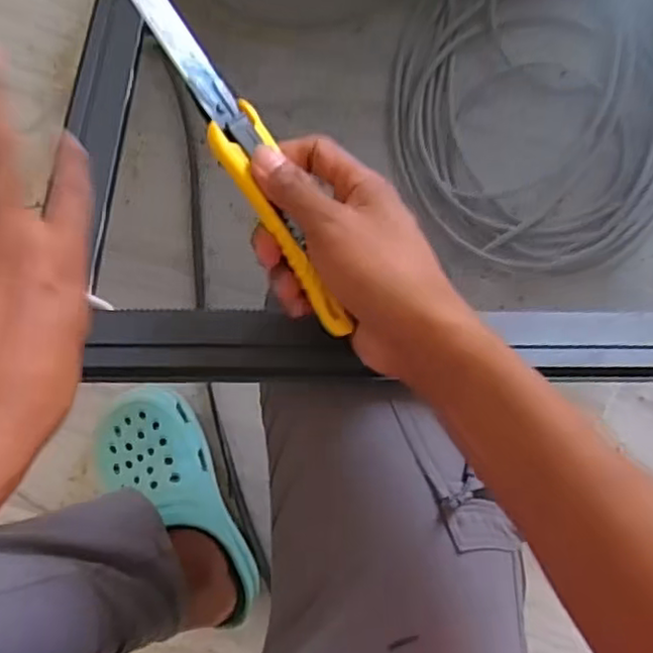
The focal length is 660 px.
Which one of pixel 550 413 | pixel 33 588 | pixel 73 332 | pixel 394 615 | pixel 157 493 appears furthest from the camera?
pixel 157 493

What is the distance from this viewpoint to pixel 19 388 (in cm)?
28.8

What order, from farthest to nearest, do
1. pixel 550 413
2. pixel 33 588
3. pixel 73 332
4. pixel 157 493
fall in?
pixel 157 493, pixel 33 588, pixel 73 332, pixel 550 413

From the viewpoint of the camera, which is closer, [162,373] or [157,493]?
[162,373]

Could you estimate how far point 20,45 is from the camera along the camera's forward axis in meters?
0.70

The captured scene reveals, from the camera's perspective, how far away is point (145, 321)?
38.9cm

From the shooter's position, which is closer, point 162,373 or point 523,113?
point 162,373

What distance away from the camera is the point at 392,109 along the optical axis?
0.65m

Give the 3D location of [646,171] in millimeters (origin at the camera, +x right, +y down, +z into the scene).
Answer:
(315, -153, 626)

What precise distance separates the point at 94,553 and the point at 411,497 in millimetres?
275

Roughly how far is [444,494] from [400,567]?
4.8 centimetres

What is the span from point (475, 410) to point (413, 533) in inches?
4.51

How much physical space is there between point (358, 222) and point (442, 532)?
18.7cm

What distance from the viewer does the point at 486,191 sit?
0.64 meters

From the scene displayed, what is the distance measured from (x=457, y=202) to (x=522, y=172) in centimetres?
7.3

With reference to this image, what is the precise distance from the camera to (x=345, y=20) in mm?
656

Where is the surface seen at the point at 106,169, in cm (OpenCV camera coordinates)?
(-14.6, -10.5, 44.7)

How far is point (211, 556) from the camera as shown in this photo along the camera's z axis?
2.028ft

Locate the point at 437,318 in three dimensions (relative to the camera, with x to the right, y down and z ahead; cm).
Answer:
(4.9, -0.4, 28.9)

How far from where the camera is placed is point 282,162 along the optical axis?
0.33m

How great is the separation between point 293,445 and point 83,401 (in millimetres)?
366

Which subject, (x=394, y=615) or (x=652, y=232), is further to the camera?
(x=652, y=232)

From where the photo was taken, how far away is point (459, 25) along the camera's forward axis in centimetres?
63.7
